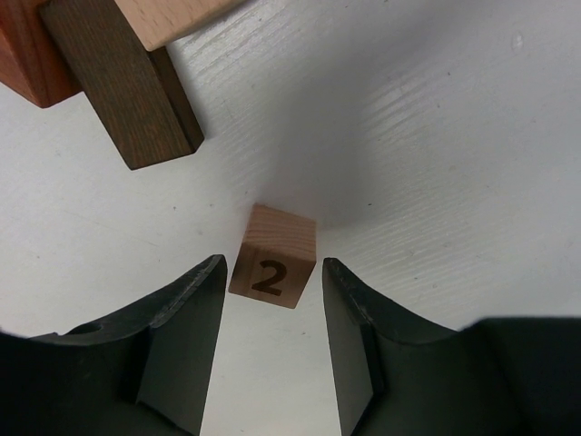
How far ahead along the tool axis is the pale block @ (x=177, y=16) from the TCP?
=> 2.0 cm
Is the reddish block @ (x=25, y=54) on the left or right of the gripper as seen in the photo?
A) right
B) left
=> B
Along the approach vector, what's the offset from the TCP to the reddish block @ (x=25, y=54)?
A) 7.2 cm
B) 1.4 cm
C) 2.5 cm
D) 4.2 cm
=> C
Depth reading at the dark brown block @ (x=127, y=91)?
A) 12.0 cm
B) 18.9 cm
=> A
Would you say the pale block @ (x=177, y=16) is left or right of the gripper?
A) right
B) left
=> B
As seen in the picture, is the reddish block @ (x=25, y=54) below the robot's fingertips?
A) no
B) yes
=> A
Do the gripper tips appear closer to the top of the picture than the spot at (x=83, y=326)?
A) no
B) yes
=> B
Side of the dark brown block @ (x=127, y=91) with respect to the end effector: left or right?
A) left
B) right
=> A
